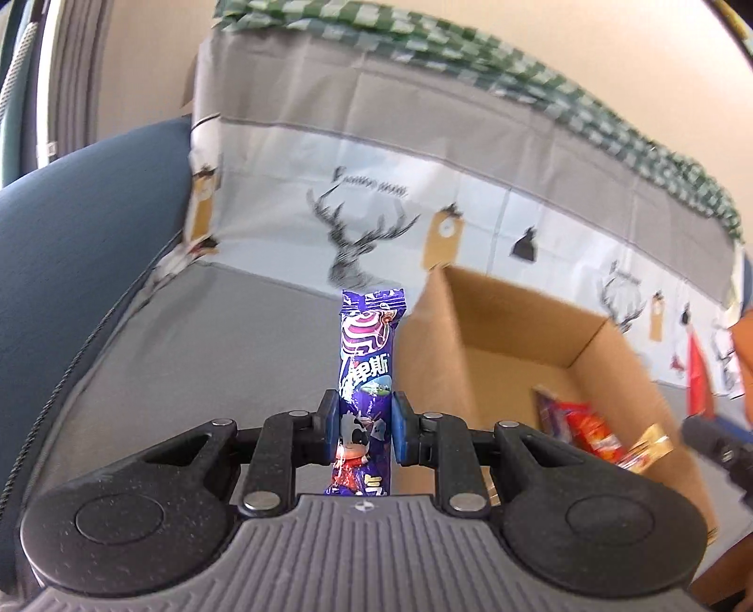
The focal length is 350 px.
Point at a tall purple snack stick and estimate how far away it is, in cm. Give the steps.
Location: (372, 315)
Opposite edges: (339, 389), (390, 394)
Span in pixels = √((390 - 339)² + (394 - 389)²) = 51 px
Real span ≈ 2.2 cm
Distance from the camera = focal length · real span / span in pixels = 350 · 2.2 / 51 = 15.1 cm
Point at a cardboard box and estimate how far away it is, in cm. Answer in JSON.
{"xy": [479, 341], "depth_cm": 43.9}
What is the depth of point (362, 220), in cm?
56.7
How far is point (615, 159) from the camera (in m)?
0.57
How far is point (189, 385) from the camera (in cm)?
30.8
